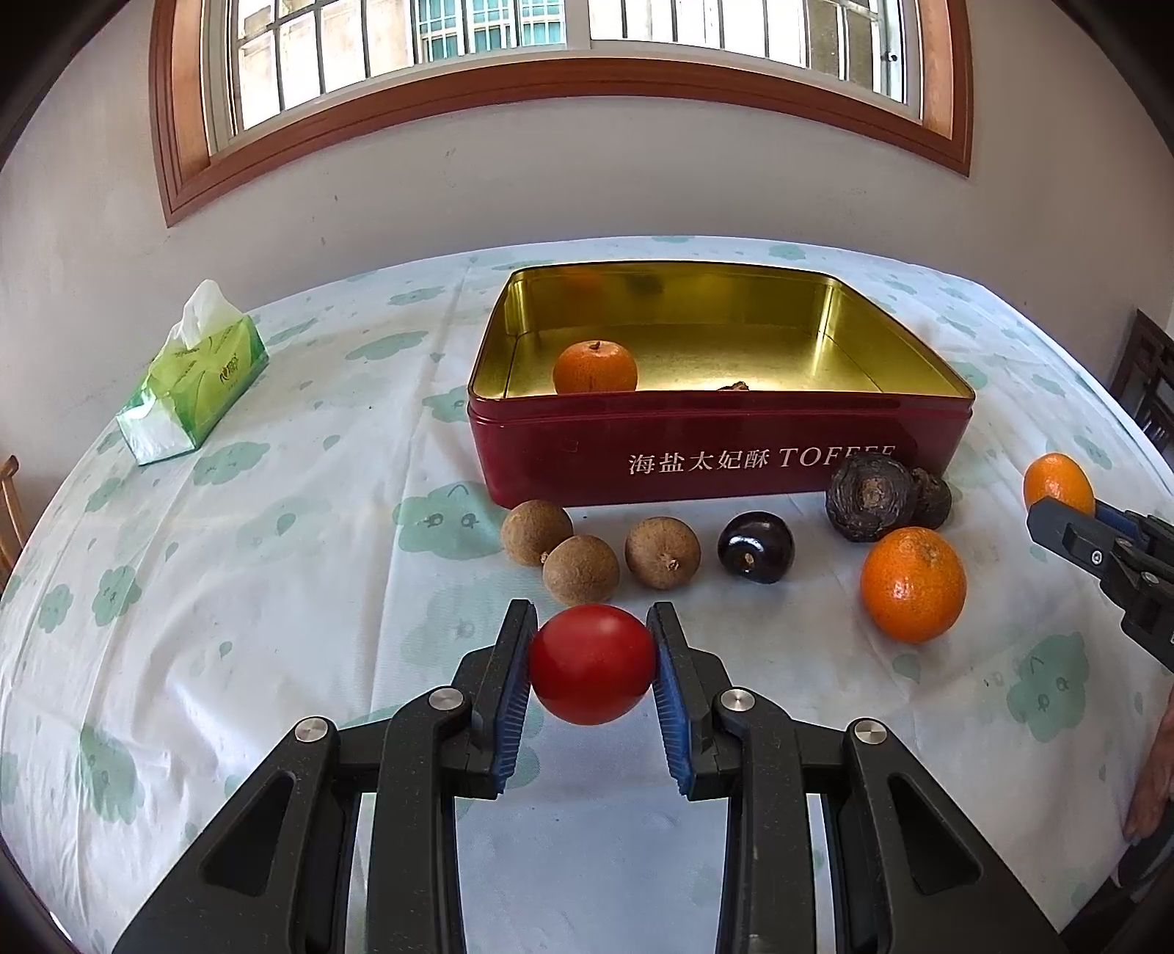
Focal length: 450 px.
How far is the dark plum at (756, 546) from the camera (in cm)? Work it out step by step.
True span ≈ 2.4 cm
Edge pixels: (746, 579), (767, 513)
Apparent span = √((767 − 746)² + (579 − 513)²) = 69 px
Distance = focal length × true span / apparent span = 450 × 2.4 / 69 = 15.7 cm
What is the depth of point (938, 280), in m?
0.50
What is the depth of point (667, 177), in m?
0.56
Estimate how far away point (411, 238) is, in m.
0.58
